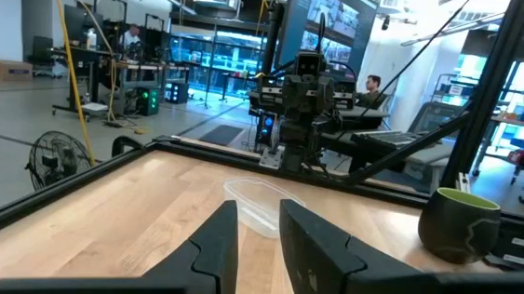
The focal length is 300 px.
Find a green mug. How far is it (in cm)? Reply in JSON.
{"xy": [459, 222], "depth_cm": 46.9}
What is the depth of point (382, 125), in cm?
144.5
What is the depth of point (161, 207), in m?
0.506
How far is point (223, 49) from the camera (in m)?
5.762
